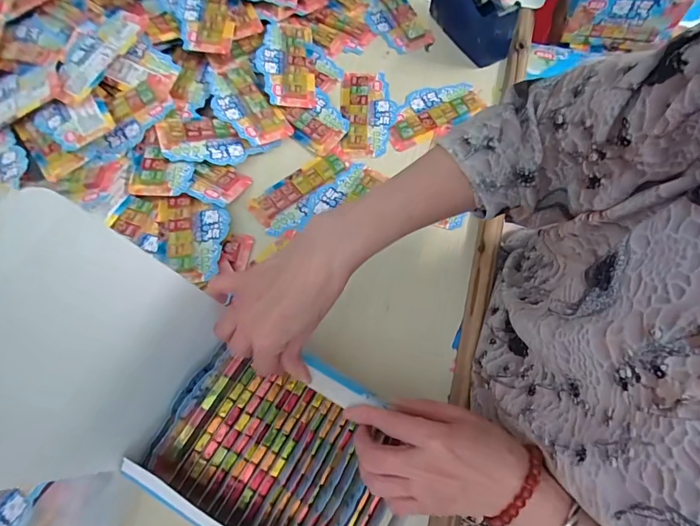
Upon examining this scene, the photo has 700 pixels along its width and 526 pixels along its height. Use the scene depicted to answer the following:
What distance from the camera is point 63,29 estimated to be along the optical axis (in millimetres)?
569

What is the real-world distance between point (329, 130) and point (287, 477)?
1.346 feet

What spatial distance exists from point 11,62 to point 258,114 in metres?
0.33

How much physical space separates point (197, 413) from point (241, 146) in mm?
324

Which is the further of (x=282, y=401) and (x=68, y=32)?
(x=68, y=32)

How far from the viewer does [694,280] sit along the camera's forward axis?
19.7 cm

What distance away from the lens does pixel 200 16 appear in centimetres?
57.8

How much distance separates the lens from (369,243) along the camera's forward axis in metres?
0.30

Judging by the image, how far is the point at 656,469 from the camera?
19.6 cm

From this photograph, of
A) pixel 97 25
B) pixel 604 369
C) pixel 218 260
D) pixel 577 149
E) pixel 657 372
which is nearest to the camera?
pixel 657 372

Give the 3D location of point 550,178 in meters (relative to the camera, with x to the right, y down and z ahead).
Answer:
(0.167, -0.070, 0.326)

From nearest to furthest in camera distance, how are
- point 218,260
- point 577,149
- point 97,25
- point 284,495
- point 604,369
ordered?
1. point 604,369
2. point 577,149
3. point 284,495
4. point 218,260
5. point 97,25

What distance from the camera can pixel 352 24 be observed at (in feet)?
2.02

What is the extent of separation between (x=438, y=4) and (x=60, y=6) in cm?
52.3

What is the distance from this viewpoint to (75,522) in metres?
0.38

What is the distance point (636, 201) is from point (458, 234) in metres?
0.22

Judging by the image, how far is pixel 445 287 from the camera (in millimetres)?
470

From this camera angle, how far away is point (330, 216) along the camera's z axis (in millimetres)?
309

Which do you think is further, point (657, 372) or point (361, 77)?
point (361, 77)

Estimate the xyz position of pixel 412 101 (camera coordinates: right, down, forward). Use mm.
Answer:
(89, -228, 563)

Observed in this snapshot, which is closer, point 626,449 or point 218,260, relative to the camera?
point 626,449

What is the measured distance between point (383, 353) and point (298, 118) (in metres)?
0.34

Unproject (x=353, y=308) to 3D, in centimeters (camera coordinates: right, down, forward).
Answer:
(0.5, 4.9, 44.6)
